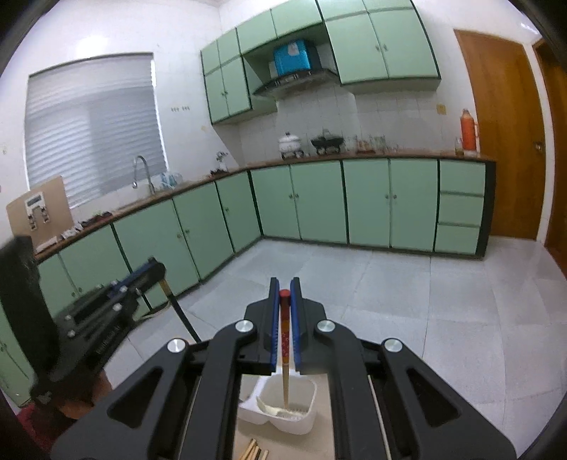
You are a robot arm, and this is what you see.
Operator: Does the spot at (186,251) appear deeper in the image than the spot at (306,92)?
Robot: No
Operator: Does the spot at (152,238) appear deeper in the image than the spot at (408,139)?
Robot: No
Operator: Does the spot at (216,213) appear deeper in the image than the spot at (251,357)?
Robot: Yes
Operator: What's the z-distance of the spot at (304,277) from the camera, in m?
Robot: 1.56
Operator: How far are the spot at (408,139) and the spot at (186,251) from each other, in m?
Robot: 2.10
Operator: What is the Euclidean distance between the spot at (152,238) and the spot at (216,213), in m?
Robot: 0.61
